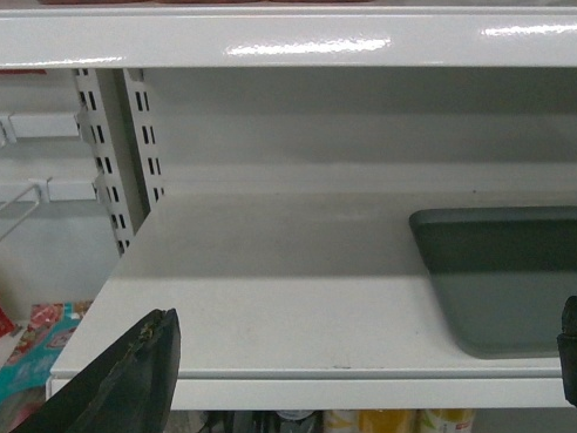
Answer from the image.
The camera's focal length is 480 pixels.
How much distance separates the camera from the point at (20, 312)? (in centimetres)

84.4 centimetres

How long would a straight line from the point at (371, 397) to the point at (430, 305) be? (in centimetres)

12.1 centimetres

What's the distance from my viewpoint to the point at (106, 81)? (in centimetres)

65.6 centimetres

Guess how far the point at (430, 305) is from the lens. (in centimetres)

47.6 centimetres

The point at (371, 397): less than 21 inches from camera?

yes

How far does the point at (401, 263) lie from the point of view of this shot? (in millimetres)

545 millimetres

